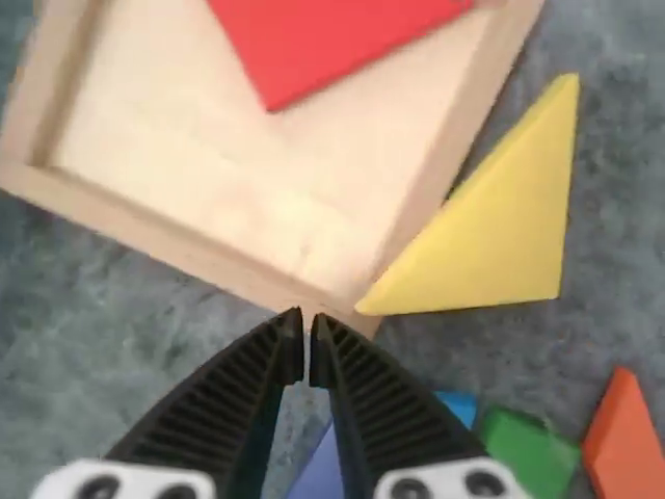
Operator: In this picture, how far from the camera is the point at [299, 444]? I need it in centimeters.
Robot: ~16.4 centimeters.
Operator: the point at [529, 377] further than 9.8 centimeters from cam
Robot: Yes.
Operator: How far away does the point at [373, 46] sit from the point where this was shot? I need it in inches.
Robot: ~5.3 inches.
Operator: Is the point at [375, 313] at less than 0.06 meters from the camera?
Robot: No.
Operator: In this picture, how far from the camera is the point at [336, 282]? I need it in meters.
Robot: ~0.154 meters.
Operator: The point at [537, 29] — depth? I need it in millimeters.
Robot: ~146 millimeters.
